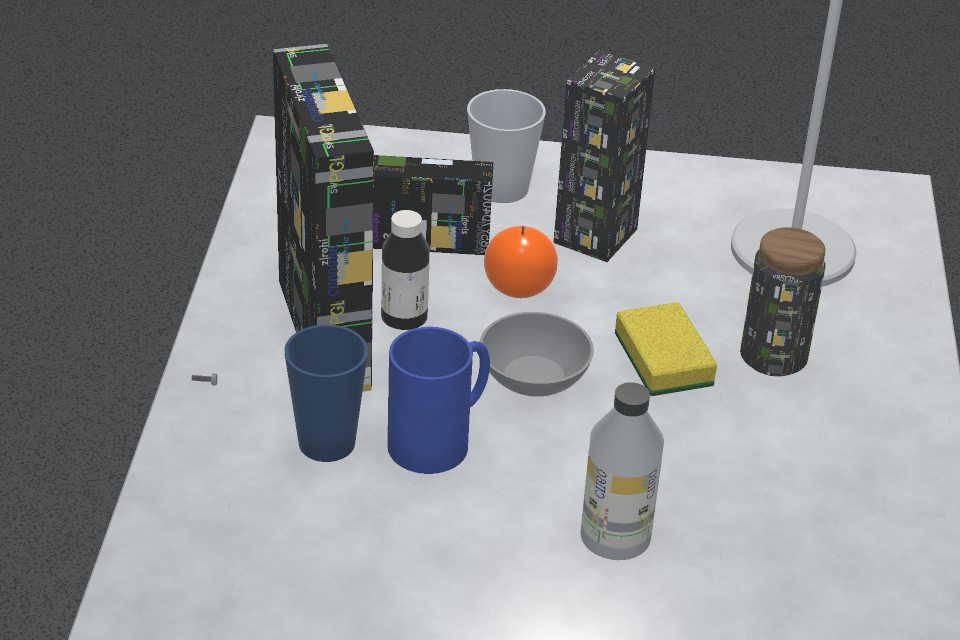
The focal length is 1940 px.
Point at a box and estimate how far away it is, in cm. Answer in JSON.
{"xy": [323, 196], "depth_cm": 174.3}
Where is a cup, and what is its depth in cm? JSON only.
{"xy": [326, 388], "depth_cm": 174.9}
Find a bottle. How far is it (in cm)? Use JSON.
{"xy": [622, 477], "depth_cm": 167.0}
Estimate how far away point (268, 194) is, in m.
2.160
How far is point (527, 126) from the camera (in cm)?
216.8
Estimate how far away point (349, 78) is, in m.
3.793
